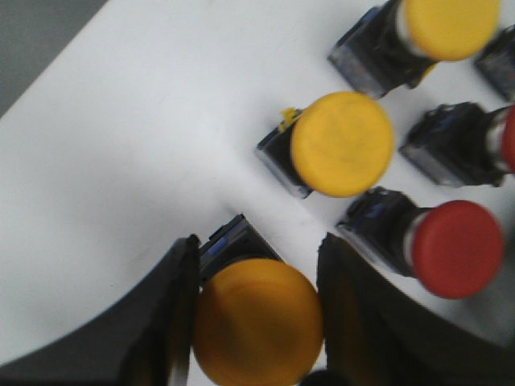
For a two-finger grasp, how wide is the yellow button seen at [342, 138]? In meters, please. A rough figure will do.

0.04 meters

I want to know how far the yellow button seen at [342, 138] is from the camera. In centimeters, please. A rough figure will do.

14 centimeters

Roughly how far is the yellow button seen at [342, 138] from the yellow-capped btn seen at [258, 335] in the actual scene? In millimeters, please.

73 millimeters

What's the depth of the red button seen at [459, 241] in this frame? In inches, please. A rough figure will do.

6 inches

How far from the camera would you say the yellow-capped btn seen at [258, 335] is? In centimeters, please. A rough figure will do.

11 centimeters

